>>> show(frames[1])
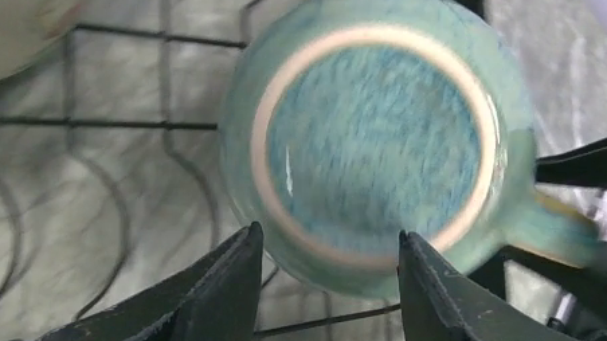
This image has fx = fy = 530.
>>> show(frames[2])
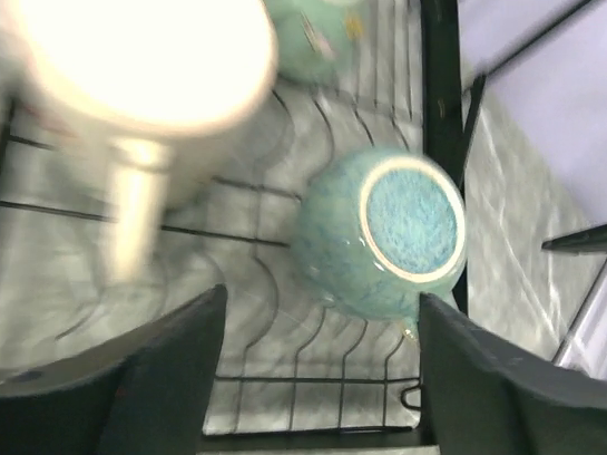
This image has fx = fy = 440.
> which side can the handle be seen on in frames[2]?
left
